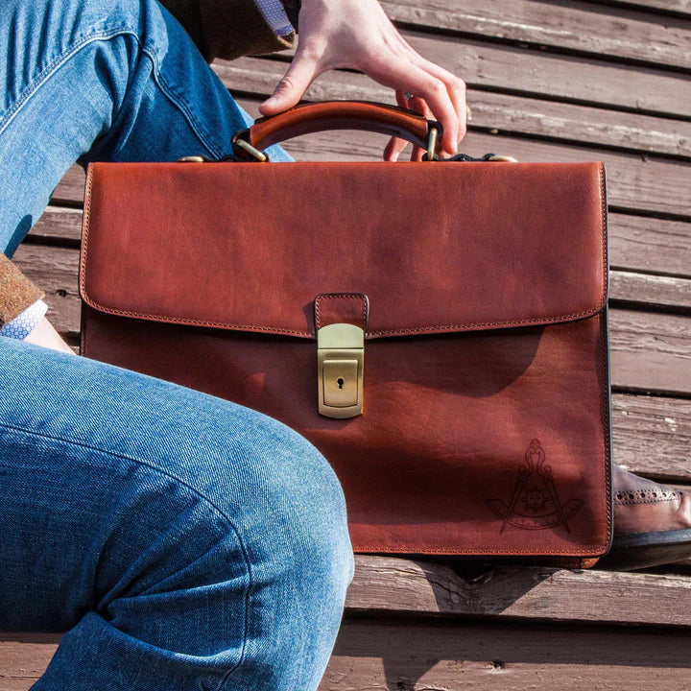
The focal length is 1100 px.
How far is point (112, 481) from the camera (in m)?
0.582
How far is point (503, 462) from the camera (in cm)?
79.4
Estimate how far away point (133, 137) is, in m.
0.927
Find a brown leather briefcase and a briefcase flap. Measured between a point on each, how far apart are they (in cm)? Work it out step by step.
Brown leather briefcase: at (379, 324), depth: about 81.5 cm
Briefcase flap: at (345, 243), depth: about 82.9 cm
Offset across the image: about 6.7 cm
Depth offset = 82.9 - 81.5 = 1.4 cm
Total distance = sqrt(offset across the image^2 + depth offset^2) = sqrt(6.7^2 + 1.4^2) = 6.8 cm
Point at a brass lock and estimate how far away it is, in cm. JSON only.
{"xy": [340, 369], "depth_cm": 80.3}
